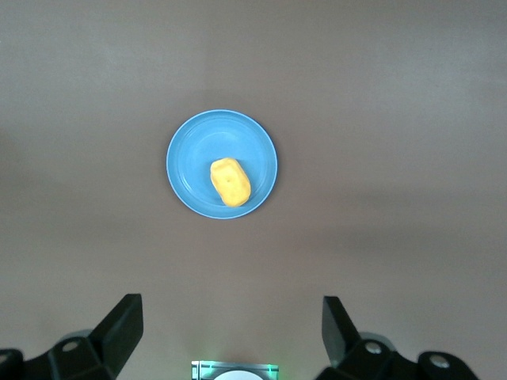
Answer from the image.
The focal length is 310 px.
Which would turn out longer in real life, the yellow potato or the blue plate at pixel <215, 134>?
the blue plate
How must the blue plate at pixel <215, 134> translate in the camera frame (left/right, up/down, forward/back) to arrive where the yellow potato at pixel <230, 180> is? (Unit: mm)
right 28 millimetres, down 83 millimetres and back 26 millimetres
